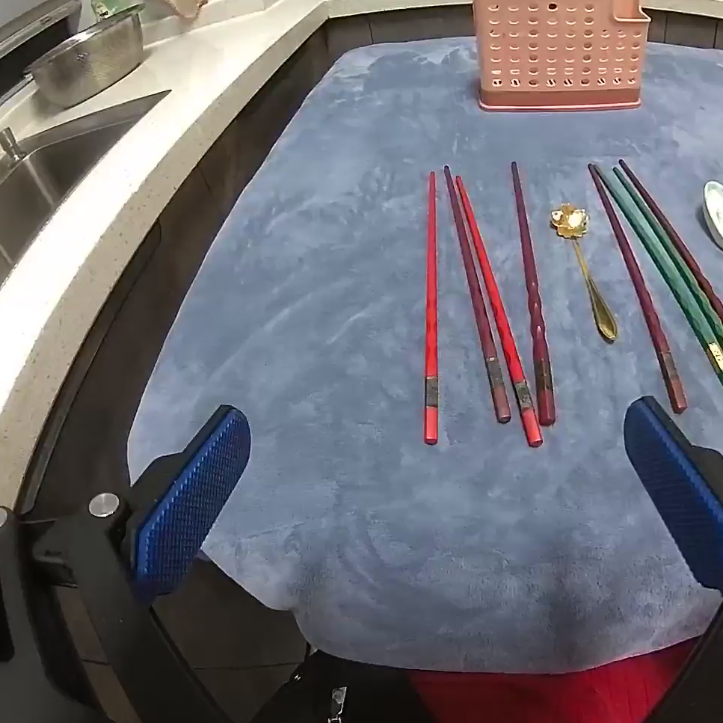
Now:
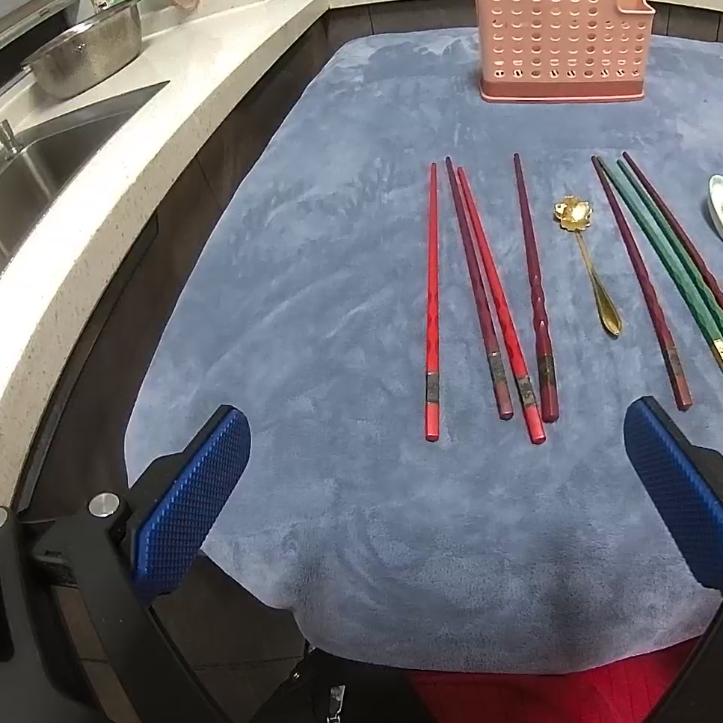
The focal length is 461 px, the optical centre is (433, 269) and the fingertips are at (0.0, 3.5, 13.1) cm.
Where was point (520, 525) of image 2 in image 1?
[518, 526]
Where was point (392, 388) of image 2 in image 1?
[392, 392]
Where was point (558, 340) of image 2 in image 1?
[555, 345]
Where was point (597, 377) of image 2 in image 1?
[594, 382]
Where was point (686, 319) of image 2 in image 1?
[681, 324]
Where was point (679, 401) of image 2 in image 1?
[674, 404]
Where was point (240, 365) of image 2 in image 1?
[242, 370]
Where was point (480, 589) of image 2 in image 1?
[479, 589]
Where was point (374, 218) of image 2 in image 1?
[374, 227]
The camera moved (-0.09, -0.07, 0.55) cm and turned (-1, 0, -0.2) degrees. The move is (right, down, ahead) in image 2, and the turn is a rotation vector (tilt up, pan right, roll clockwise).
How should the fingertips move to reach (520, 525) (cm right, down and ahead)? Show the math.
Match in image 1: (518, 526)
Lens distortion: too large to triangulate
Estimated depth ≈ 20.0 cm
Right of the camera ≈ 4.3 cm
Down from the camera ≈ 12.7 cm
From the fingertips = (right, down, depth) − fingertips = (4.3, 12.7, 20.0) − (0.0, 3.5, 13.1) = (4.3, 9.2, 6.9) cm
Between the fingers? no
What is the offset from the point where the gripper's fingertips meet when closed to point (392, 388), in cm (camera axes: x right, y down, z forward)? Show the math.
Match in image 1: (392, 392)
Lens distortion: small
Without the rotation = (392, 392) rotated by (1, 0, 0.2) degrees = (392, 383)
Parallax in y = 383 − 388 = -5 px, too small to triangulate
Estimated depth ≈ 26.0 cm
Right of the camera ≈ -2.4 cm
Down from the camera ≈ 6.9 cm
From the fingertips = (right, down, depth) − fingertips = (-2.4, 6.9, 26.0) − (0.0, 3.5, 13.1) = (-2.4, 3.4, 12.9) cm
Between the fingers? no
